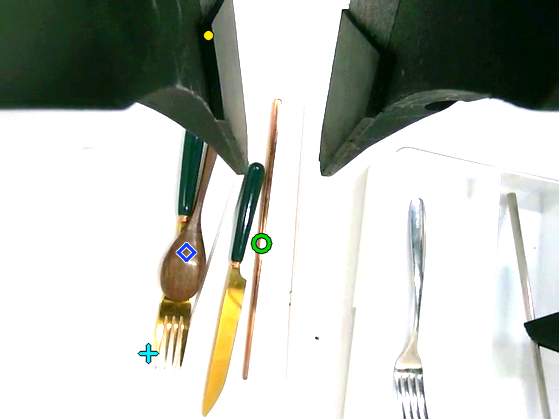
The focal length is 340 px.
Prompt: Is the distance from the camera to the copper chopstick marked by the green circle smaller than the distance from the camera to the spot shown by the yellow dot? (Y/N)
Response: N

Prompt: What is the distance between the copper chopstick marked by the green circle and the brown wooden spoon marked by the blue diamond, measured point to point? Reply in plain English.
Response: Looks like 6.0 cm.

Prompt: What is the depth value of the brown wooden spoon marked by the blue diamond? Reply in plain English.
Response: Looks like 25.2 cm.

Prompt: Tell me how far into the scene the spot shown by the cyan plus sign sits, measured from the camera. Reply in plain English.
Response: Close to 25.3 cm.

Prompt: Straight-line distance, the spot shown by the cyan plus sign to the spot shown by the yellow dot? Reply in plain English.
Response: 24.9 cm or so.

